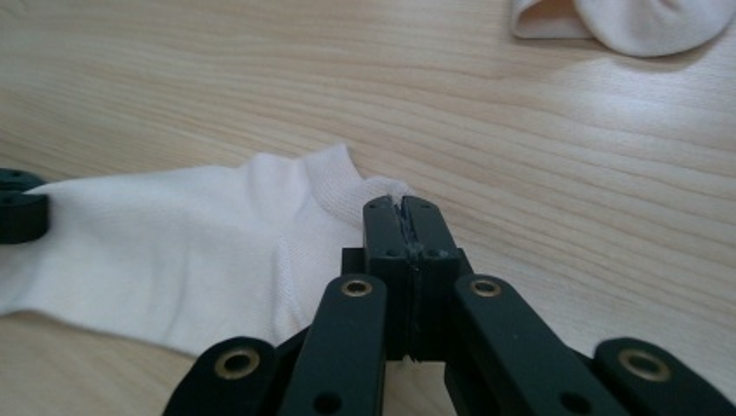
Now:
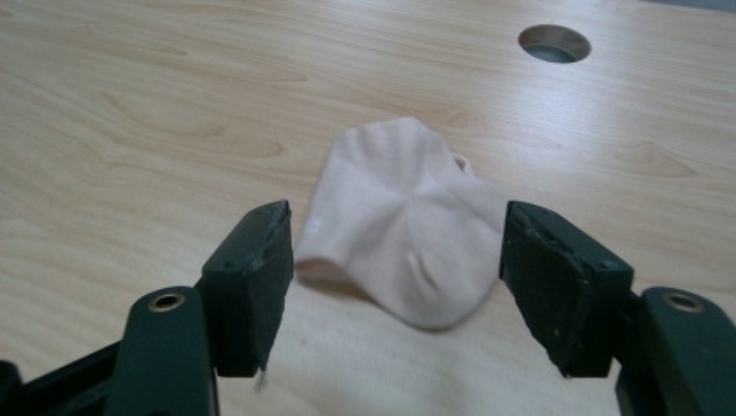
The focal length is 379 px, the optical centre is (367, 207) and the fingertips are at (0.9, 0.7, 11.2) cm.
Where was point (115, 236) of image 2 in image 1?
[331, 34]
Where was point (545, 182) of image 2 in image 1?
out of view
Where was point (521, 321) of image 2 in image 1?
out of view
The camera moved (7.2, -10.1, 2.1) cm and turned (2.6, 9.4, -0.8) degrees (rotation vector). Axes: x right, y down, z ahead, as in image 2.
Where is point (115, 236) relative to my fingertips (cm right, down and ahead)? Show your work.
Match in image 1: (331, 34)
Lens distortion: small
Without the rotation = (331, 34) rotated by (-2.6, -9.4, 0.8) degrees = (270, 49)
Parallax in y = 49 - 236 = -187 px
Pixels from centre = 49 - 207 = -158 px
Depth = (focal length · move down - pixels from centre · move ahead) / parallax = (379 · (-10.1) - (-158) · 2.1) / (-187) = (-3827.9 - (-331.8)) / (-187) = -3496.1 / (-187) = 18.7 cm
Right of the camera ≈ -12.6 cm
Down from the camera ≈ 1.5 cm
Offset = (right, down, depth) - fingertips = (-12.6, 1.5, 18.7) - (0.9, 0.7, 11.2) = (-13.5, 0.8, 7.5) cm
Is that point where the fingertips would close? no
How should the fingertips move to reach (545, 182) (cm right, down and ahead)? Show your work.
Match in image 1: out of view, so can't triangulate
Depth by eye ≈ 19.6 cm
Right of the camera = (x - centre x) · depth / focal length = (545 - 367) · 19.6 / 379 = 9.2 cm
Down from the camera = (y - centre y) · depth / focal length = (182 - 207) · 19.6 / 379 = -1.3 cm
Offset = (right, down, depth) - fingertips = (9.2, -1.3, 19.6) - (0.9, 0.7, 11.2) = (8.3, -2.0, 8.4) cm
Is that point where the fingertips would close? no
